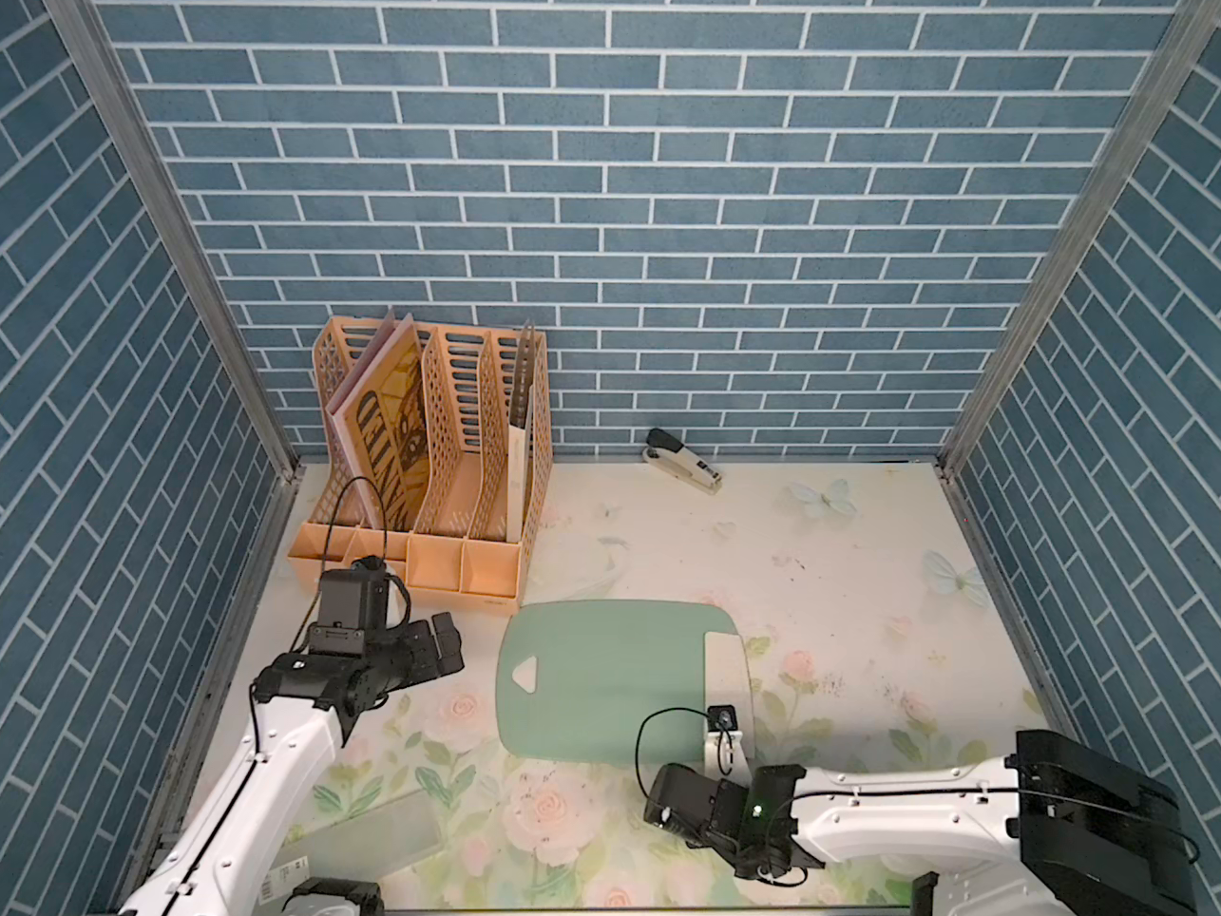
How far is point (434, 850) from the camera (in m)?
0.812
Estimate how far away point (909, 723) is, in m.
0.933
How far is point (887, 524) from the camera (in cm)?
115.7
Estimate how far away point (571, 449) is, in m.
1.260
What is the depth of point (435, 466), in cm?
108.9
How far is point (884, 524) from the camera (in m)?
1.158
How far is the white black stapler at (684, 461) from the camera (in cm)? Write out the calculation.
Edge pixels: (646, 442), (723, 480)
True span: about 14.8 cm
Span in the image = sqrt((723 - 646)^2 + (480 - 442)^2) = 86 px
Focal length: about 700 px
Distance = focal length * true span / span in the image = 700 * 14.8 / 86 = 120.5 cm
